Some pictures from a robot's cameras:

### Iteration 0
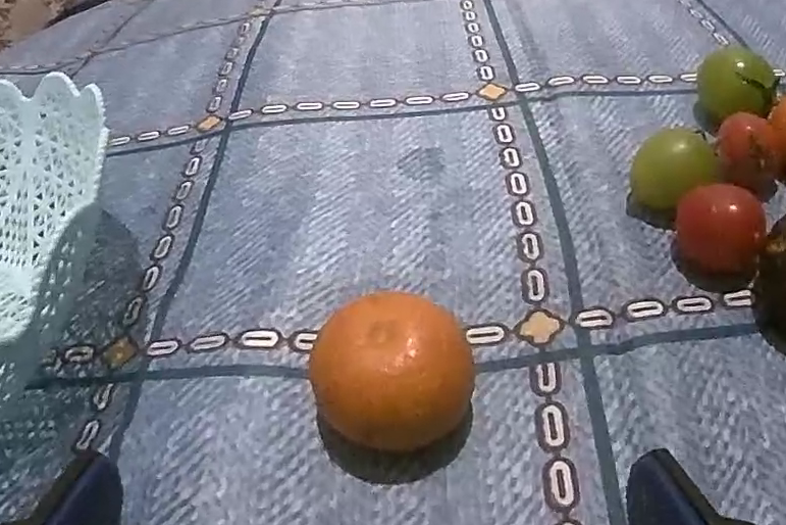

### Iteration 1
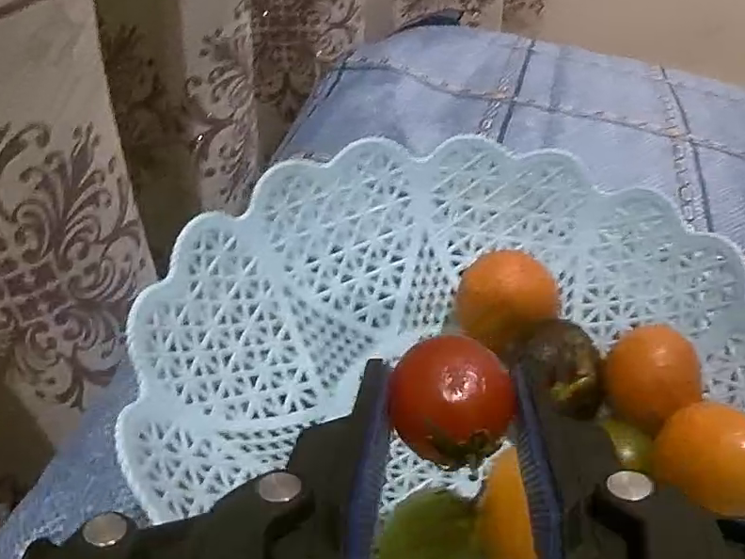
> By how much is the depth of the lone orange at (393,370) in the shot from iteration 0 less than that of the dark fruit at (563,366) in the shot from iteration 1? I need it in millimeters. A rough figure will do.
51 mm
